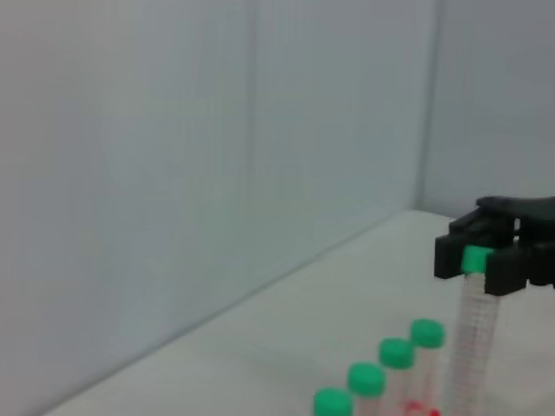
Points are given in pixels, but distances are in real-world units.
line length the spot at pixel (45, 342) to the spot at pixel (532, 225)	349 mm
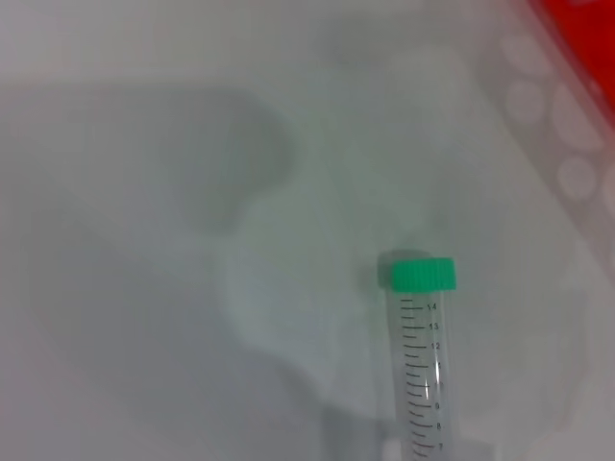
line length the spot at pixel (449, 241) to the spot at pixel (459, 339)	35 mm
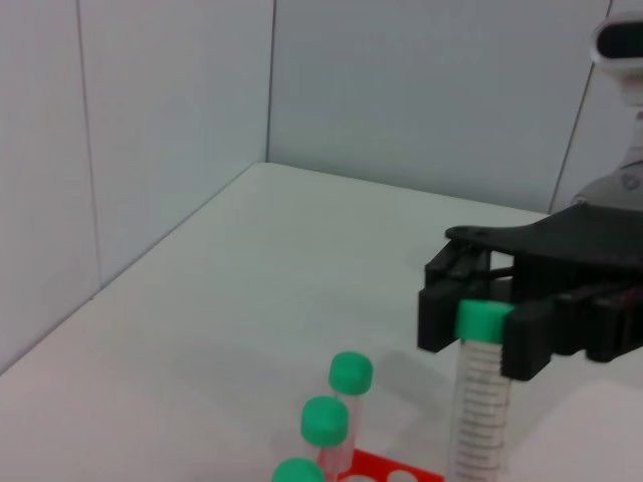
line length the spot at pixel (324, 256) to the spot at pixel (293, 181)	193 mm
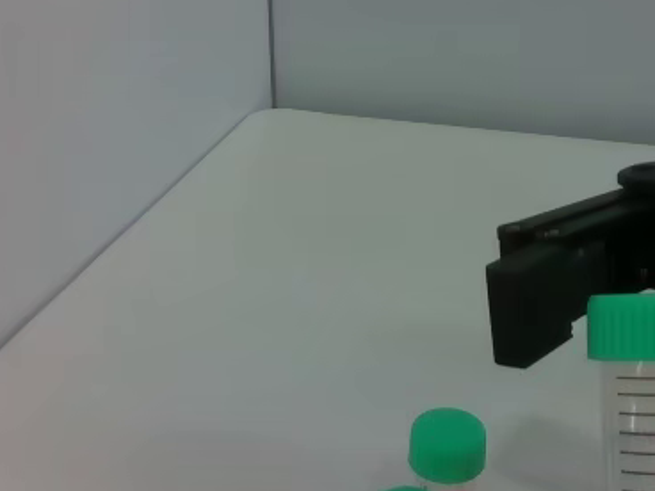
line length the spot at pixel (248, 367) to the spot at pixel (497, 374)	119 mm
